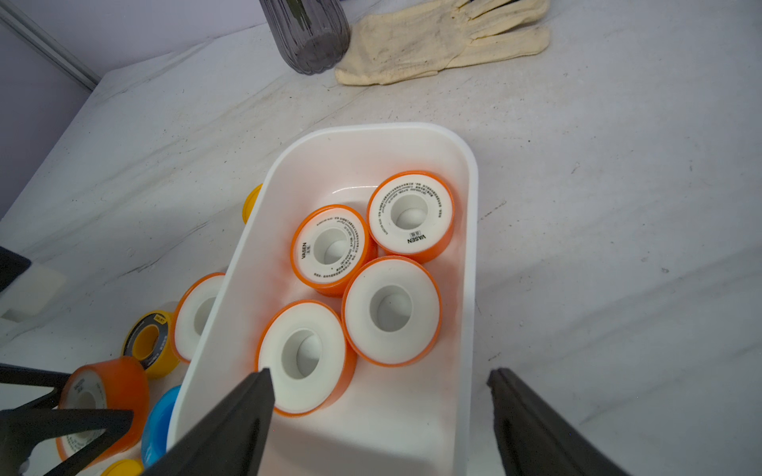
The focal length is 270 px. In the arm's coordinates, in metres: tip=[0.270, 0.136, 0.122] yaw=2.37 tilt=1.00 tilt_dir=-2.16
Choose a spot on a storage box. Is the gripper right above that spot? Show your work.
Storage box: at (371, 130)
Where the gripper would land: (419, 389)
Offset right in the picture ≈ -0.017 m
Offset up in the picture ≈ 0.169 m
Picture right, in the arm's axes = (cos(yaw), sin(yaw)) = (cos(2.37), sin(2.37)) = (-0.717, 0.697)
Picture up, in the arm's axes = (-sin(yaw), cos(yaw)) = (-0.697, -0.717)
Move = offset right × picture right + offset up × picture up = -0.017 × (-0.717, 0.697) + 0.169 × (-0.697, -0.717) = (-0.106, -0.133) m
Target = tip + move = (0.270, 0.136) + (-0.106, -0.133) = (0.164, 0.003) m
Distance to move = √((-0.106)² + (-0.133)²) = 0.170 m
Lined up (within 0.02 m)? 0.170 ≥ 0.02, so no
